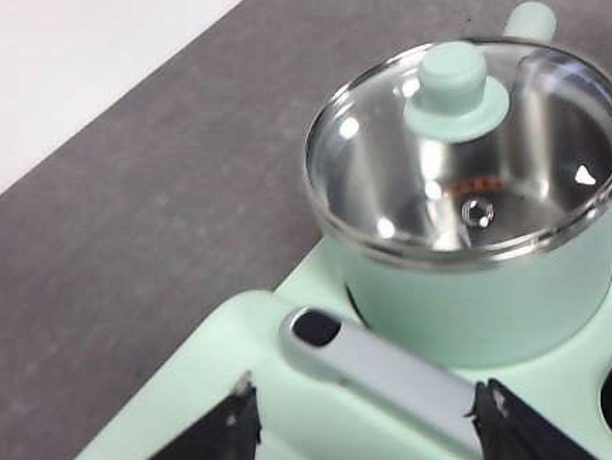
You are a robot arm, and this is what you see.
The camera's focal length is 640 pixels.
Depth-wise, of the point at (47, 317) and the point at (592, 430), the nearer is the point at (592, 430).
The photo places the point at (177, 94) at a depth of 0.692 meters.
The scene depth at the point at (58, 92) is 0.663 meters.
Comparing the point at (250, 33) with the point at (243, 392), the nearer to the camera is the point at (243, 392).
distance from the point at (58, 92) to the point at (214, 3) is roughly 0.214 meters
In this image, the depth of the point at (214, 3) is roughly 0.768 meters.
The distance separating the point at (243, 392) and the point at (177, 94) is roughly 0.614 meters.
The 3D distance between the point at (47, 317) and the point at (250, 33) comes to 0.387 meters.
